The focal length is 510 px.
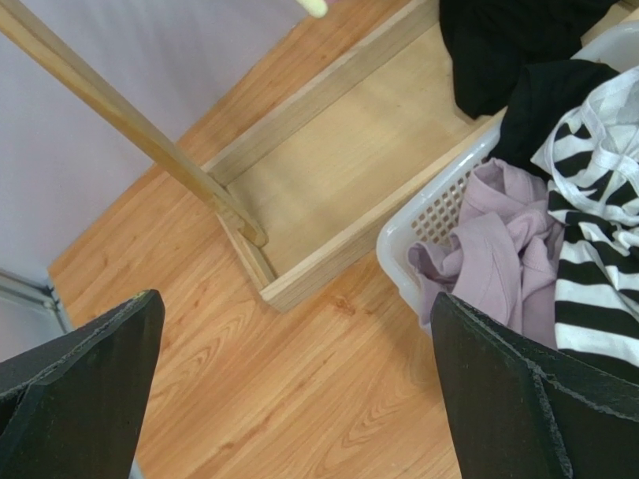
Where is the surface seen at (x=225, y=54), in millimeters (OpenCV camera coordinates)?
(-145, -285, 784)

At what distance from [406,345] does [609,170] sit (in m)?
0.26

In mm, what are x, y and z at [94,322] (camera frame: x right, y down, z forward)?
(-51, 19, 115)

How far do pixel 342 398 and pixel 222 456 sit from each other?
0.16 m

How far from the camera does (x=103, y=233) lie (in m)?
0.80

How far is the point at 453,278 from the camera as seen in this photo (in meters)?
0.48

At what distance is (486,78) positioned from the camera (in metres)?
0.62

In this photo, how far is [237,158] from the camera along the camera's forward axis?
71.8 cm

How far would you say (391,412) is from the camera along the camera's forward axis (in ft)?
1.76

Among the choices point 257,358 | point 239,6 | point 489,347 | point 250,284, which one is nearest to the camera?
point 489,347

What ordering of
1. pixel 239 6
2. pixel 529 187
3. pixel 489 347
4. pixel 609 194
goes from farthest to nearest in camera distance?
1. pixel 239 6
2. pixel 529 187
3. pixel 609 194
4. pixel 489 347

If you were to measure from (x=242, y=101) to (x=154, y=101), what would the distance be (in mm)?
135

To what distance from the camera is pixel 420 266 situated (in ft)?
1.67

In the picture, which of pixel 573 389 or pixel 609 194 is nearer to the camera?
pixel 573 389

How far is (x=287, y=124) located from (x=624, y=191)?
430 mm

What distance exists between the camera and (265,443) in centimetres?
57.3

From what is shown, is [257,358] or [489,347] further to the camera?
[257,358]

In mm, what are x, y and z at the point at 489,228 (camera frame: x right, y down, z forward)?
(145, -10, 443)

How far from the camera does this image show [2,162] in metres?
0.68

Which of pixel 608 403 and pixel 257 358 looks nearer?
pixel 608 403

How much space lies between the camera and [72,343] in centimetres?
10.0

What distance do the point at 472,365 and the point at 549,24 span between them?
58.6cm

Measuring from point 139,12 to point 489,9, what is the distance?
0.45 m
